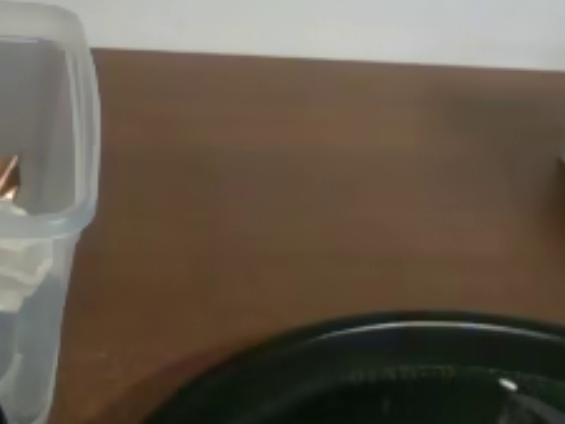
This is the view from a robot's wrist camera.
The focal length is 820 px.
Kindly provide the distance between the spot at (450, 309) and the spot at (177, 319). Answer in centimeters. 13.7cm
So how far away from us is the spot at (380, 76) in this picture, in centimeters? 66.0cm
Give the depth of the spot at (450, 309) relative to the camera. Answer in centimeters. 42.5cm
The spot at (561, 214) is how far from the camera, in centimeters? 52.9cm
